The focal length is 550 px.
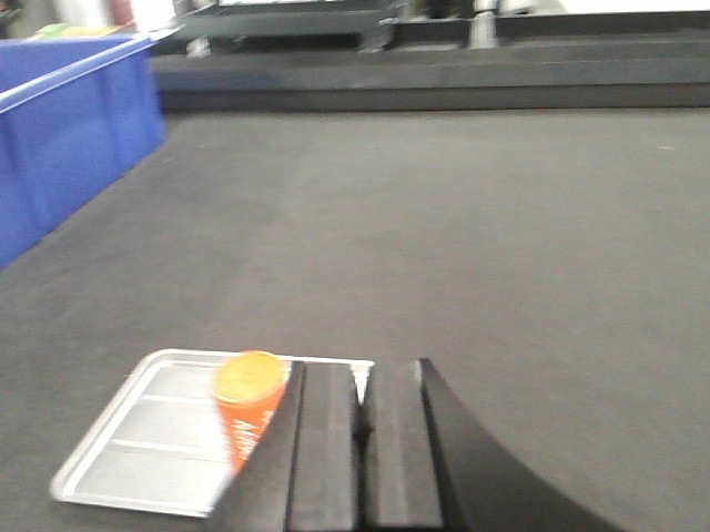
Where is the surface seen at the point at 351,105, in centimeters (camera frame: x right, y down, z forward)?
(-1.0, -25.2, 98.1)

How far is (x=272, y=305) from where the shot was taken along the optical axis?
0.525m

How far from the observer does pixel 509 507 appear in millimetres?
74

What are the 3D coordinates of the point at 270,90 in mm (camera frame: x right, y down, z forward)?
(-157, -285, 998)

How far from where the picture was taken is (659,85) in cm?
86.9

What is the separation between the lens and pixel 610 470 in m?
0.353

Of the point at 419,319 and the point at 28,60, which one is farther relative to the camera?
the point at 28,60

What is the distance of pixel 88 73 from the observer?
0.716m

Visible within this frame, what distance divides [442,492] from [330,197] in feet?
2.089

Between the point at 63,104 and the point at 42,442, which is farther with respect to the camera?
the point at 63,104

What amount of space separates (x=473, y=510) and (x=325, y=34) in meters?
1.716

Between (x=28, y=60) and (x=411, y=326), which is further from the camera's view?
(x=28, y=60)

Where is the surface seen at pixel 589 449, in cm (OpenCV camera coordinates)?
(15.3, 13.4, 36.7)

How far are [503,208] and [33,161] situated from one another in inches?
21.54

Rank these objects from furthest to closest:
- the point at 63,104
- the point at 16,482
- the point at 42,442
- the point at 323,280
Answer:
the point at 63,104, the point at 323,280, the point at 42,442, the point at 16,482

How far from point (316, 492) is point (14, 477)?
1.303 ft

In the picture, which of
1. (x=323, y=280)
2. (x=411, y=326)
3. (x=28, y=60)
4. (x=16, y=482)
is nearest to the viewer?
(x=16, y=482)

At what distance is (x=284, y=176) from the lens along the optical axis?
776 millimetres

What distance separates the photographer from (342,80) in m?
0.964

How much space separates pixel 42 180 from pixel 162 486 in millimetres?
448

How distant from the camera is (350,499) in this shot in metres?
0.076

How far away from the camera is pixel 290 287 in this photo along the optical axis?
0.548m

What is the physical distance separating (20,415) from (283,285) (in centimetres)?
24.2
